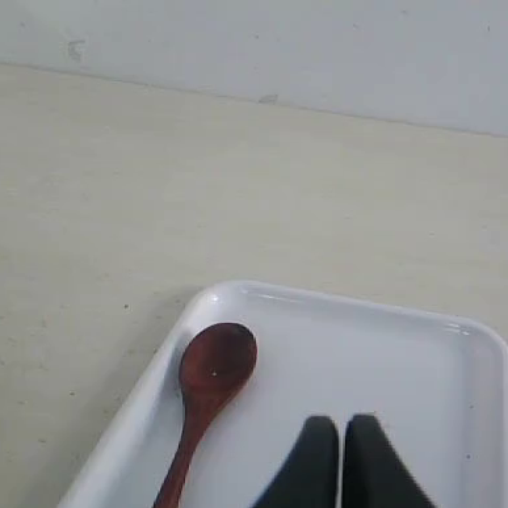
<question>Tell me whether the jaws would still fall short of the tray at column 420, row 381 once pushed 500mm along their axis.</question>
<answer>No</answer>
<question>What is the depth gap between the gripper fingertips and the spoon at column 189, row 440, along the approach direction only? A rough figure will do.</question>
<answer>0.18m</answer>
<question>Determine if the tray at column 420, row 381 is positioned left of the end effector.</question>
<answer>No</answer>
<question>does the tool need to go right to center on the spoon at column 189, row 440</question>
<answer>No</answer>
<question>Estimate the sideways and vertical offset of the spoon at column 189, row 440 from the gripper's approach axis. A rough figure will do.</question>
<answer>Left: 0.08m, down: 0.11m</answer>
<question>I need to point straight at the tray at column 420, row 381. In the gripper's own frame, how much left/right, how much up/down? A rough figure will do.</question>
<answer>Right: 0.04m, down: 0.11m</answer>
